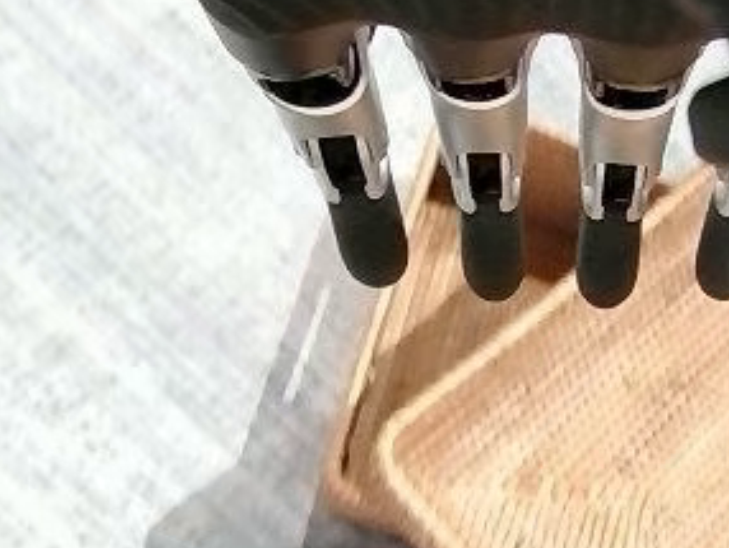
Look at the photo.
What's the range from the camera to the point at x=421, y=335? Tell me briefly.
Depth: 60.3cm.

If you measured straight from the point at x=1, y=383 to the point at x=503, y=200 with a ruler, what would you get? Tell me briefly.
52.5cm

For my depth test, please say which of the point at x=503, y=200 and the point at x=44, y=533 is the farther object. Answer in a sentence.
The point at x=44, y=533 is the more distant one.

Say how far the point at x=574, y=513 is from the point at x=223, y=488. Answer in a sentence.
It's about 26.3cm.

